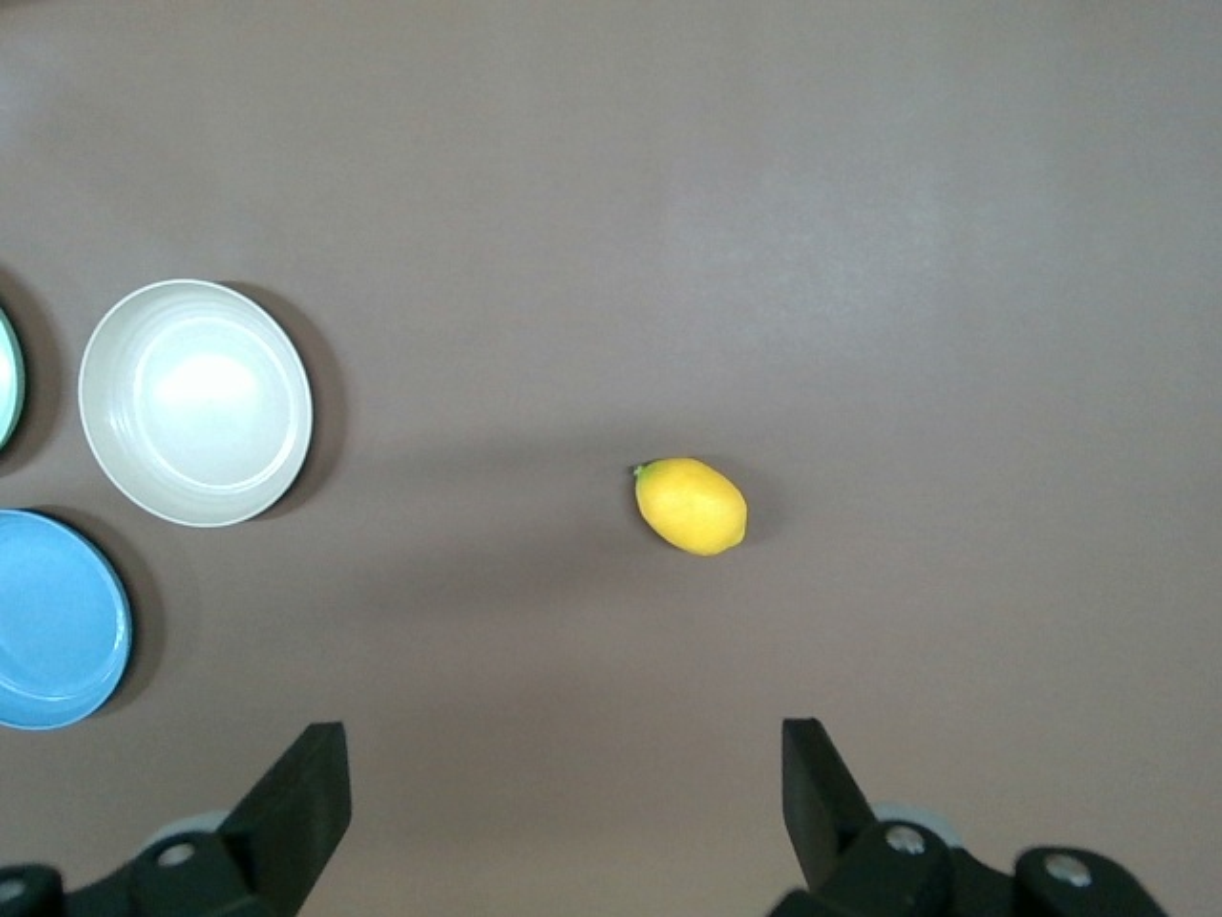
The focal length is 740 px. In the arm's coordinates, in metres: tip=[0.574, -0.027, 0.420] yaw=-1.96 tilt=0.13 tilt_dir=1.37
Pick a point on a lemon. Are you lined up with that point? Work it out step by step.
Lemon: pixel (690, 501)
Going straight down, the gripper lands at: (661, 469)
Gap right in the picture ≈ 0.021 m
Gap up in the picture ≈ -0.020 m
Picture right, in the arm's axes = (cos(yaw), sin(yaw)) = (cos(-1.96), sin(-1.96)) = (-0.379, -0.925)
Picture up, in the arm's axes = (-sin(yaw), cos(yaw)) = (0.925, -0.379)
Move = gap right * picture right + gap up * picture up = 0.021 * (-0.379, -0.925) + (-0.020) * (0.925, -0.379) = (-0.026, -0.012) m
Goal = tip + move = (0.574, -0.027) + (-0.026, -0.012) = (0.548, -0.039) m
Distance to move = sqrt((-0.026)^2 + (-0.012)^2) = 0.029 m
Lined up (within 0.02 m)? 0.029 >= 0.02, so no
